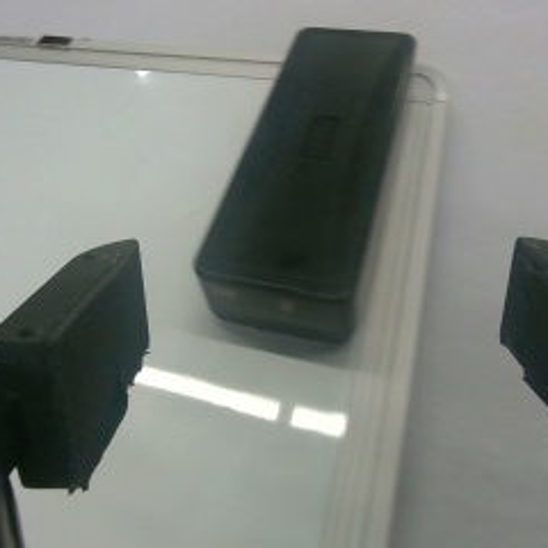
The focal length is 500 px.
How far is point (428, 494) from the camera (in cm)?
14.2
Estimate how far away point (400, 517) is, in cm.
13.9
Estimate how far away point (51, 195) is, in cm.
21.2
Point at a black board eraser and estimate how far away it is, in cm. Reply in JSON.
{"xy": [284, 245], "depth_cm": 15.2}
